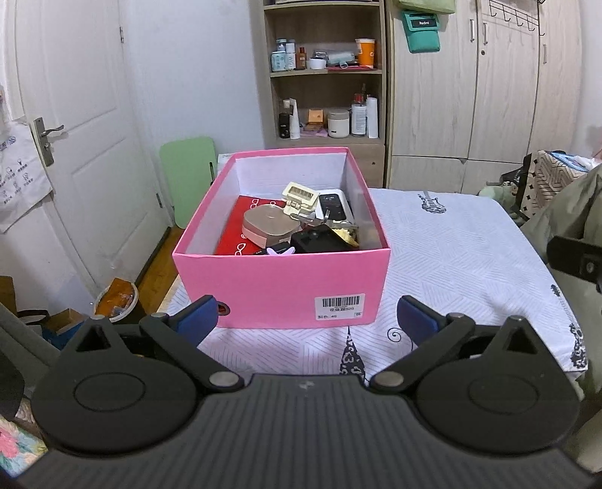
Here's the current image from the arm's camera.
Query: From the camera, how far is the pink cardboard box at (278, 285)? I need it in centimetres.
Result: 26.1 cm.
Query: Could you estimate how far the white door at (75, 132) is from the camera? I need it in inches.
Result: 34.2 in.
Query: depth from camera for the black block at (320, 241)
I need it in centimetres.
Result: 37.2 cm.
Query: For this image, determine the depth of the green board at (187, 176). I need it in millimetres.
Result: 1555 mm.
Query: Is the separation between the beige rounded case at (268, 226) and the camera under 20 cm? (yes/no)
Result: No.
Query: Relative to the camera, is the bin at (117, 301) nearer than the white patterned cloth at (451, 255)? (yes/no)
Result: No.
